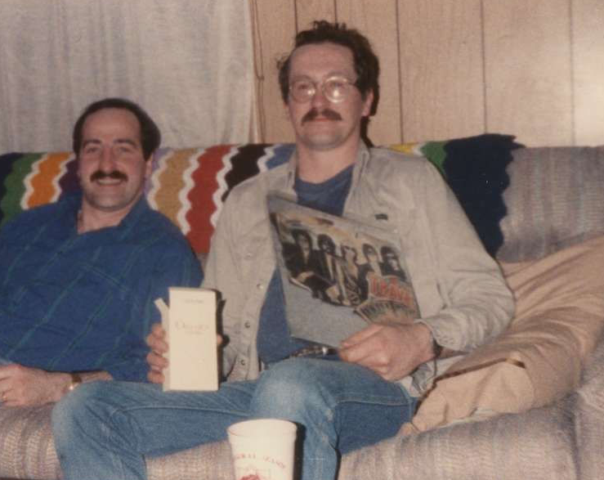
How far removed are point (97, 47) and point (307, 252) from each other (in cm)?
137

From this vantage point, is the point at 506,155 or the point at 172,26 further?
the point at 172,26

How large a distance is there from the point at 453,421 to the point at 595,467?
10.1 inches

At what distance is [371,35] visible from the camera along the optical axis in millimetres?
2536

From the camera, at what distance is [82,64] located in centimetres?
270

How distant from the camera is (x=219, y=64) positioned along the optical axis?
2620 millimetres

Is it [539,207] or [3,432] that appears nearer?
[3,432]

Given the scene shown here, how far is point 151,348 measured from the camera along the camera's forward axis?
171cm

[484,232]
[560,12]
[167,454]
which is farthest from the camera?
[560,12]

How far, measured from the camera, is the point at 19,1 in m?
2.72

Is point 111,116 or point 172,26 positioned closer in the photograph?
point 111,116

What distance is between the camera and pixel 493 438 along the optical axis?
4.83 feet

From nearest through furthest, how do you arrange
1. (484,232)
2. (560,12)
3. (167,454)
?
(167,454), (484,232), (560,12)

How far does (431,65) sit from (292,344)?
1110 millimetres

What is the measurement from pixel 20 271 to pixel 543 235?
128 cm

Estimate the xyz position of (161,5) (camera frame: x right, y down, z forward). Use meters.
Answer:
(-0.44, -0.74, 2.63)

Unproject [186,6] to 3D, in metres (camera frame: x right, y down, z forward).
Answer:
(-0.36, -0.73, 2.62)

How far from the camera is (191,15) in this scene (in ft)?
8.58

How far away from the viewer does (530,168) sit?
2.05 metres

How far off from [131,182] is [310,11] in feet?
2.78

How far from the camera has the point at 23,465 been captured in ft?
5.37

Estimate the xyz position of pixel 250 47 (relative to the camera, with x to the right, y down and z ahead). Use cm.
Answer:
(-16, -60, 260)

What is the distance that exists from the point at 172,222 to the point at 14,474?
747 millimetres
